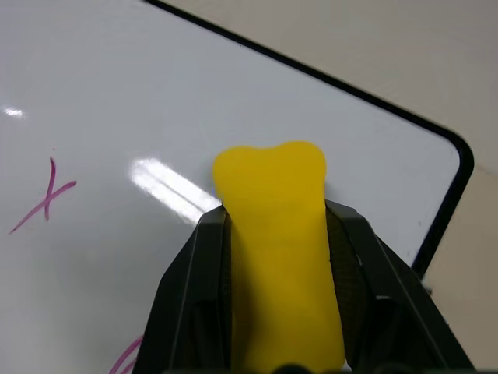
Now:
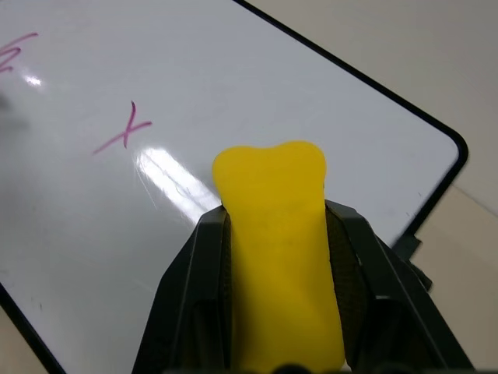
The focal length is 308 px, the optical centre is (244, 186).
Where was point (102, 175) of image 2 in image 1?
[31, 255]
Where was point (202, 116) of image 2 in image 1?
[143, 159]
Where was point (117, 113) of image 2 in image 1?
[42, 172]
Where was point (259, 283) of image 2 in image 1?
moved
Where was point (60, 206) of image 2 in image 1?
out of view
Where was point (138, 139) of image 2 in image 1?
[69, 202]
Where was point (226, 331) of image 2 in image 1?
on the gripper
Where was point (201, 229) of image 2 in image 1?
on the gripper
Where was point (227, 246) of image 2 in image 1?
on the gripper
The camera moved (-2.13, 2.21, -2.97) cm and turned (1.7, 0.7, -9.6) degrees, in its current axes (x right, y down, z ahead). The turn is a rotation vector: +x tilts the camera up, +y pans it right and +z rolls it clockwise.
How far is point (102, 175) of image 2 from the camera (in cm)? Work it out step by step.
Match in image 1: (31, 255)
Lens distortion: small
Without the rotation = (31, 255) rotated by (-1.7, -0.7, 9.6) degrees = (15, 228)
Disparity in x = 15 - 102 = -87 px
Pixels from centre = 15 - 244 = -229 px
Depth = (focal length * move right - pixels from centre * move ahead) / disparity = (308 * (-2.13) - (-229) * (-2.97)) / (-87) = (-656.04 - 680.13) / (-87) = -1336.17 / (-87) = 15.4 cm
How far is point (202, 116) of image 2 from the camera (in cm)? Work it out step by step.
Match in image 1: (143, 159)
Lens distortion: small
Without the rotation = (143, 159) rotated by (-1.7, -0.7, 9.6) degrees = (144, 151)
Disparity in x = 144 - 202 = -58 px
Pixels from centre = 144 - 244 = -100 px
Depth = (focal length * move right - pixels from centre * move ahead) / disparity = (308 * (-2.13) - (-100) * (-2.97)) / (-58) = (-656.04 - 297) / (-58) = -953.04 / (-58) = 16.4 cm
